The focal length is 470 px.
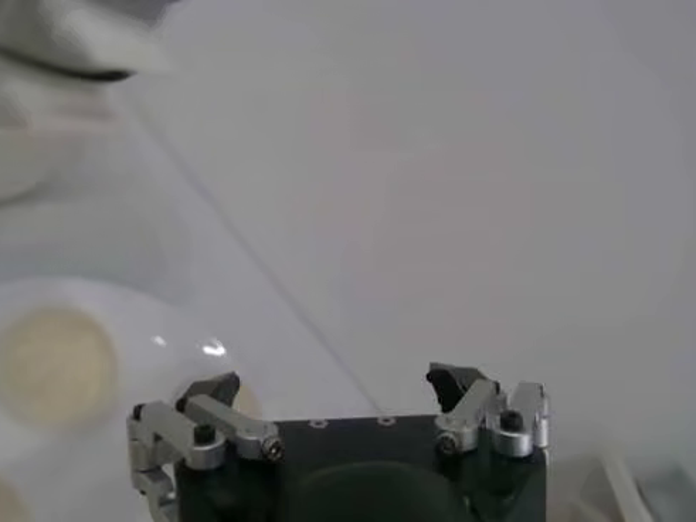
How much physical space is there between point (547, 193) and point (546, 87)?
11.1 cm

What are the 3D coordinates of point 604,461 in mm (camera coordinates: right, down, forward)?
(287, 225, 540)

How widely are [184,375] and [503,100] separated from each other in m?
0.433

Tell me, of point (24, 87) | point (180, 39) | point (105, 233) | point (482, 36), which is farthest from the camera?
point (180, 39)

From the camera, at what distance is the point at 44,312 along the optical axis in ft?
1.072

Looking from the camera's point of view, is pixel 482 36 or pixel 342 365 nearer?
pixel 482 36

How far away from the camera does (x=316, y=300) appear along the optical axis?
0.637m

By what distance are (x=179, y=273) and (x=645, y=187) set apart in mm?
501

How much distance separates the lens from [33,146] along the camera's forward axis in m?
0.340

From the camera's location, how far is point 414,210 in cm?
57.3

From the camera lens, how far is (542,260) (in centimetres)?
54.5

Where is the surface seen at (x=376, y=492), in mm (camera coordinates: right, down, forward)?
(8, 63, 127)

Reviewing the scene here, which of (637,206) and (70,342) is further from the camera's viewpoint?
(637,206)

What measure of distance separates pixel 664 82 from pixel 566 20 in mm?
112

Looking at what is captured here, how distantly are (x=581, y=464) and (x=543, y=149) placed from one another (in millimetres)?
372

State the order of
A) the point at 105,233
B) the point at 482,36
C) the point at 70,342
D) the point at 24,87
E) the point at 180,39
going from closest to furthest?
the point at 24,87 → the point at 70,342 → the point at 105,233 → the point at 482,36 → the point at 180,39

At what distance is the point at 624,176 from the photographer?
0.504 meters

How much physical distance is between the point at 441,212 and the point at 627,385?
28.5 centimetres

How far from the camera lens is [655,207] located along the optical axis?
1.648ft

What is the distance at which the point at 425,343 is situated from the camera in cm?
60.5

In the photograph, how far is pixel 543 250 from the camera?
54.2cm

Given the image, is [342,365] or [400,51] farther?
[342,365]

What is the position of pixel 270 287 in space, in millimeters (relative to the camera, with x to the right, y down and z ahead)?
(-110, 37, 649)
